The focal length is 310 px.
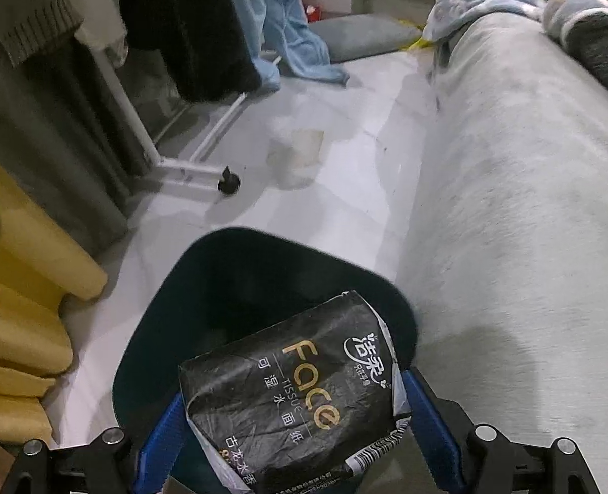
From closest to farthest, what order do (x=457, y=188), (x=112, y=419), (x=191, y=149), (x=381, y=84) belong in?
1. (x=457, y=188)
2. (x=112, y=419)
3. (x=191, y=149)
4. (x=381, y=84)

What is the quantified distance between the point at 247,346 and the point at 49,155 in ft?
1.795

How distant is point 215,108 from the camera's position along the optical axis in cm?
86.1

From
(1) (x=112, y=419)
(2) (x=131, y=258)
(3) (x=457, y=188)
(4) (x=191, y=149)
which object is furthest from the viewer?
(4) (x=191, y=149)

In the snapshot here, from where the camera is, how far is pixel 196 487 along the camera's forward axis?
0.173m

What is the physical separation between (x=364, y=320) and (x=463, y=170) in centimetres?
18.4

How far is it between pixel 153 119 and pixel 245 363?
852 mm

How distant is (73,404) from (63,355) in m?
0.109

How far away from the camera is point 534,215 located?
124mm

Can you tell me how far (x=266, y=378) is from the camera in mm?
89

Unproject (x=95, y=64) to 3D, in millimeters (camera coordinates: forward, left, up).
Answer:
(407, 380, 361)

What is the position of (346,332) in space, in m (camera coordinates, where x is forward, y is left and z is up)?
(0.101, -0.015, -0.028)

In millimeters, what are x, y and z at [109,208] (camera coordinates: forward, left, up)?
(572, 419, 97)

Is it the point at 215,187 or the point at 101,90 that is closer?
the point at 101,90

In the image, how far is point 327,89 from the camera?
0.876 m

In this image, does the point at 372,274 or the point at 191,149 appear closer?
the point at 372,274

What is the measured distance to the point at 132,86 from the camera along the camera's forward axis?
0.514m

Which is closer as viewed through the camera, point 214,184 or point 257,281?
point 257,281

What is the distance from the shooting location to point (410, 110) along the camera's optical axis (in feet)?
2.643

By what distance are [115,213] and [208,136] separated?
11.30 inches

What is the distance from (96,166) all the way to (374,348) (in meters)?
0.704

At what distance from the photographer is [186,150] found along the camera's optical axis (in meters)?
0.769

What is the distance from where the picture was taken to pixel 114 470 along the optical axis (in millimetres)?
47
